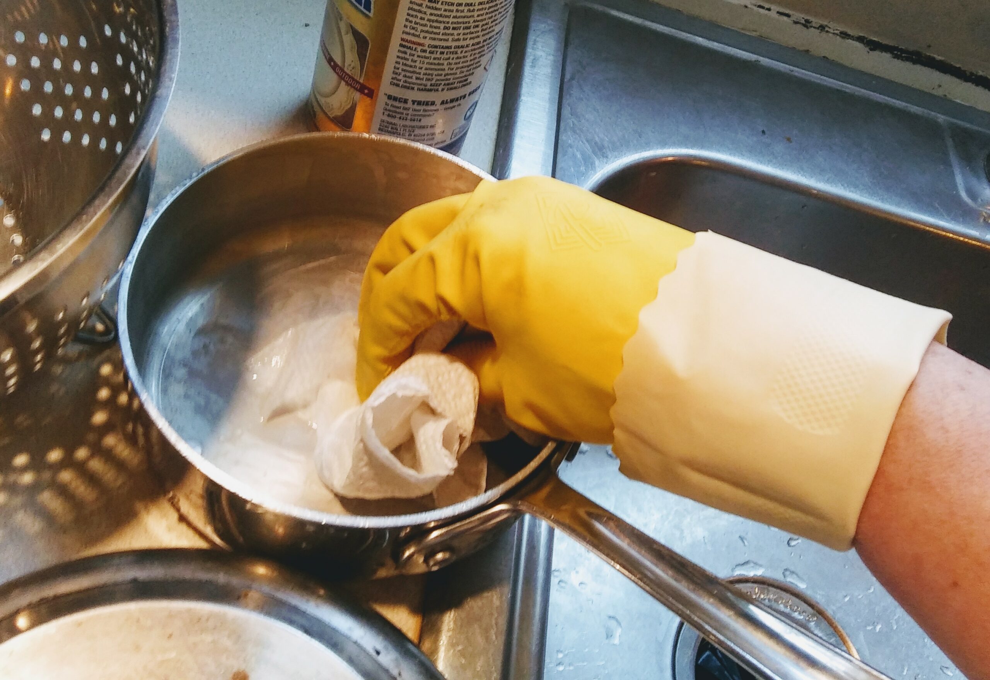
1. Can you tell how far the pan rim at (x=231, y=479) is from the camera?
43.1 cm
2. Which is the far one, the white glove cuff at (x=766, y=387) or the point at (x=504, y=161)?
The point at (x=504, y=161)
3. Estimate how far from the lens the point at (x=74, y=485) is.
50.9 cm
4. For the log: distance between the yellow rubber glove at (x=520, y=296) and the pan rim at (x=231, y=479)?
14.0 cm
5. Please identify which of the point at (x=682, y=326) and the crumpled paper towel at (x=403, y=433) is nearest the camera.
The point at (x=682, y=326)
